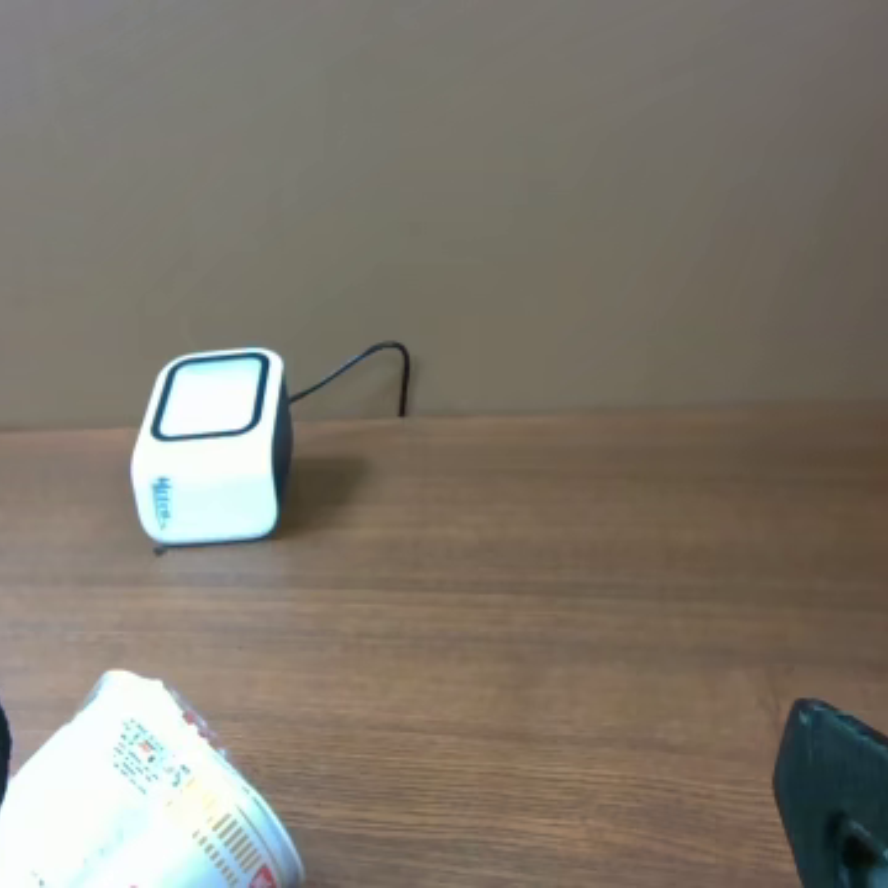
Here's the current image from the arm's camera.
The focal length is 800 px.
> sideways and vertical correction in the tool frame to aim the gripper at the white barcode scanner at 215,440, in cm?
11.1 cm to the left and 13.2 cm down.
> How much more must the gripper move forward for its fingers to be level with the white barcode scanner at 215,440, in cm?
37.5 cm.
